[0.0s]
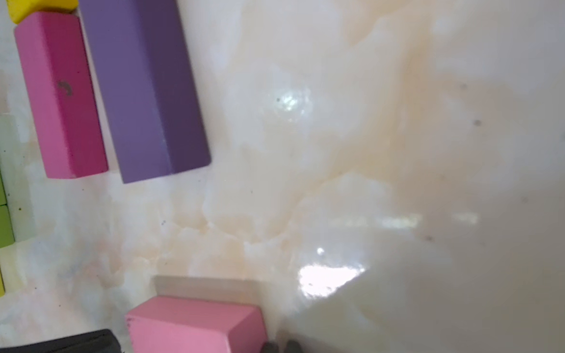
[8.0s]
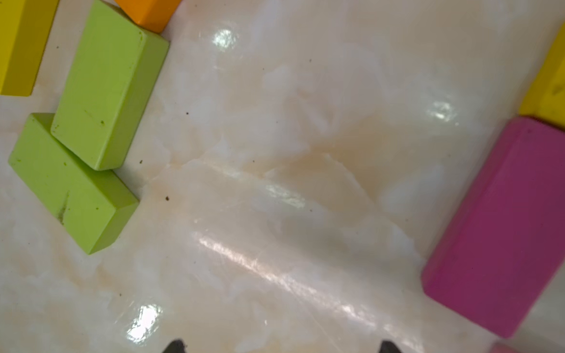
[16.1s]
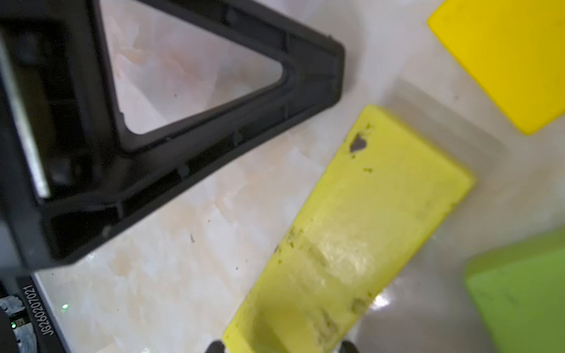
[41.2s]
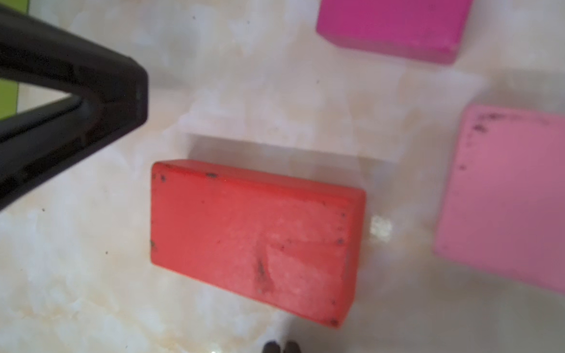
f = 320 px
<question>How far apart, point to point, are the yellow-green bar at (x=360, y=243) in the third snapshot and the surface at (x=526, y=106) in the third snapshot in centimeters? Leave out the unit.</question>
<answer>4.2</answer>
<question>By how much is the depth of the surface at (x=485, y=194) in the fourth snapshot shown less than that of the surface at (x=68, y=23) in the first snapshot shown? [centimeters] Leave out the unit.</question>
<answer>7.0</answer>
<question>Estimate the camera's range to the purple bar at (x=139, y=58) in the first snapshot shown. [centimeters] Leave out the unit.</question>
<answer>9.1</answer>
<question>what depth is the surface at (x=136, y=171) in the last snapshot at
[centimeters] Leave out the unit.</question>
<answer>12.2</answer>
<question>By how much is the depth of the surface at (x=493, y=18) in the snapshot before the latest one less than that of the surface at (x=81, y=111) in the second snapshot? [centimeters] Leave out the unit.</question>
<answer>8.0</answer>
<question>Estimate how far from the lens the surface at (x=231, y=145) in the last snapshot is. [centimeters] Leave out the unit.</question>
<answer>10.3</answer>
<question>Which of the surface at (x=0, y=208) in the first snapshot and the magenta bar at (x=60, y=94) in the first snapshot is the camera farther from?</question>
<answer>surface at (x=0, y=208) in the first snapshot</answer>
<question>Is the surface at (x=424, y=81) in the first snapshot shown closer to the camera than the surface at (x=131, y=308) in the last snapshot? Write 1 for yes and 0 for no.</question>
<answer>1</answer>
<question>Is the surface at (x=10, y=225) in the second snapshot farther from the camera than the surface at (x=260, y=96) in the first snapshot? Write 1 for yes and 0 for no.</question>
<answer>1</answer>
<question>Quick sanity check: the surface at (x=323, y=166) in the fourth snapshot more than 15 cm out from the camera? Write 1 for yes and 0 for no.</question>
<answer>0</answer>
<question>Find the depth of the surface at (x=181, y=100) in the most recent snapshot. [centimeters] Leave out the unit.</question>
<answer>11.0</answer>
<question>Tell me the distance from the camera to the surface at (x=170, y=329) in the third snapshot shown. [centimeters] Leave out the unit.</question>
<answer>15.2</answer>
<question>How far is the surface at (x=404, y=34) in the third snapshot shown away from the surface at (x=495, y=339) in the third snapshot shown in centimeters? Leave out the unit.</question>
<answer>6.9</answer>
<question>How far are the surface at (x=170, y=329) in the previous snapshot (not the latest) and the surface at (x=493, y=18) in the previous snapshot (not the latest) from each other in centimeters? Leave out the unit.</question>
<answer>16.1</answer>
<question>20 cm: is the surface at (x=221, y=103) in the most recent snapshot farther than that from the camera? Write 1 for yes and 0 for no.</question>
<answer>0</answer>
